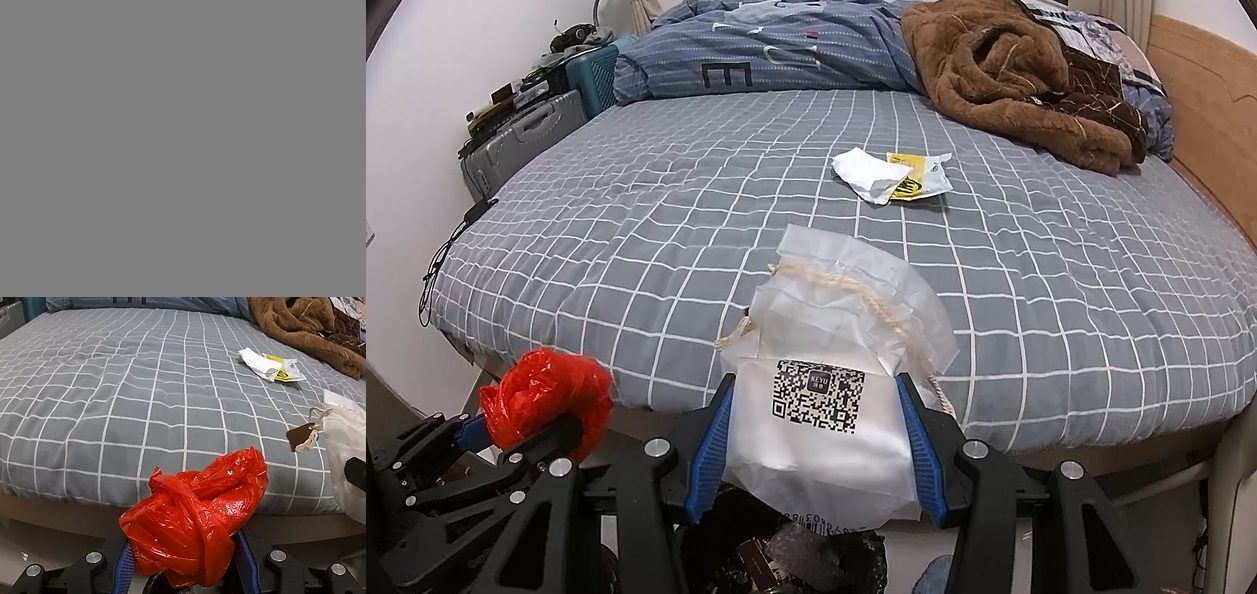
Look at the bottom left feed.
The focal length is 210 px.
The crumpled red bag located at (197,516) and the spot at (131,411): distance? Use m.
about 0.208 m

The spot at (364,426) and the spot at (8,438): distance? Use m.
about 0.411 m

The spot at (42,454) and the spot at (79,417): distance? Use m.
about 0.069 m

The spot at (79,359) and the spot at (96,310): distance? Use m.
about 0.618 m

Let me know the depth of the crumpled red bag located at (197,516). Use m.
about 0.082 m

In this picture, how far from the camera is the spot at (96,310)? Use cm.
about 76.4 cm

